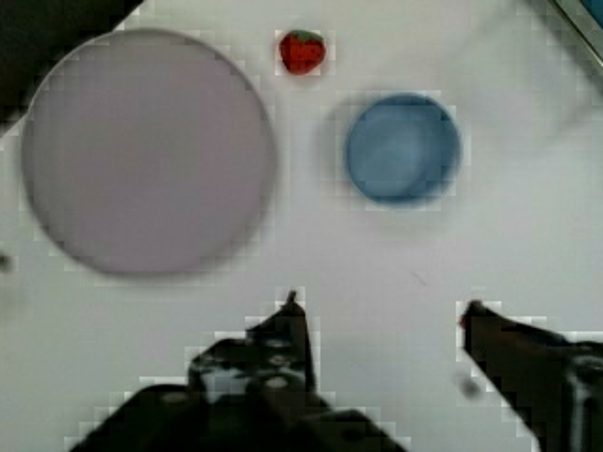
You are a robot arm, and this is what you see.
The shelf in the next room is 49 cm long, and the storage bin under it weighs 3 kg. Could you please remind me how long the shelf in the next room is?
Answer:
49 cm
Estimate the camera's range to the spot at pixel [200, 226]. Measure in centimeters. Roughly is fine.
Answer:
58 cm
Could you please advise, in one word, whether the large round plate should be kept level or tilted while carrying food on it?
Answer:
Level
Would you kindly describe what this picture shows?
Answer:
A dark gripper is over a white surface holding a large greyish plate, a small blue bowl or cup and a red strawberry with a green top.
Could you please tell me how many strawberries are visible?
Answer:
Just one strawberry
Estimate how far from the lens the plate at [149, 149] is. Measure in centimeters. Roughly is fine.
Answer:
57 cm
